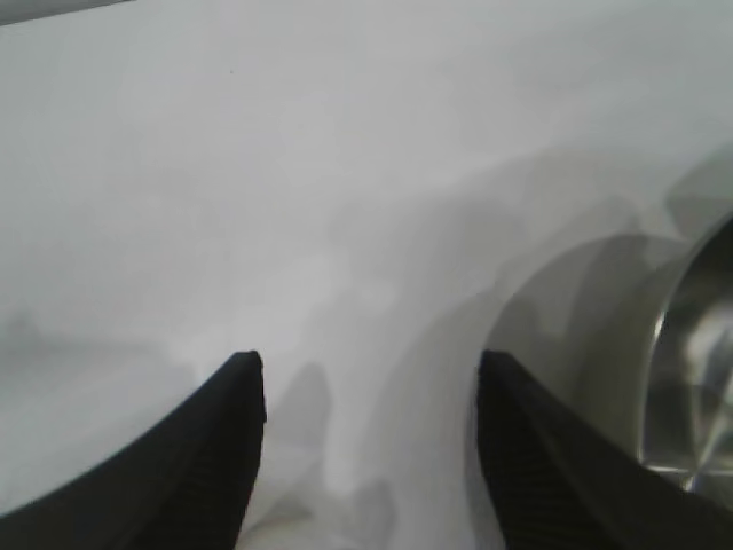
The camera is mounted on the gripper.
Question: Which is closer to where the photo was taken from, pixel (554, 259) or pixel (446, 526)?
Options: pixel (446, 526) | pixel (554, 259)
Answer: pixel (446, 526)

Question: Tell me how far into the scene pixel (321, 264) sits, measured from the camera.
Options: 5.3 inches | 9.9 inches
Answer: 9.9 inches

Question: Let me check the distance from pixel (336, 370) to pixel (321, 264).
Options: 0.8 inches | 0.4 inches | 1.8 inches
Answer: 1.8 inches

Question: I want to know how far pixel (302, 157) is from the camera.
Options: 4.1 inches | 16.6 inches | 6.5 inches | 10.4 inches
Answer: 10.4 inches

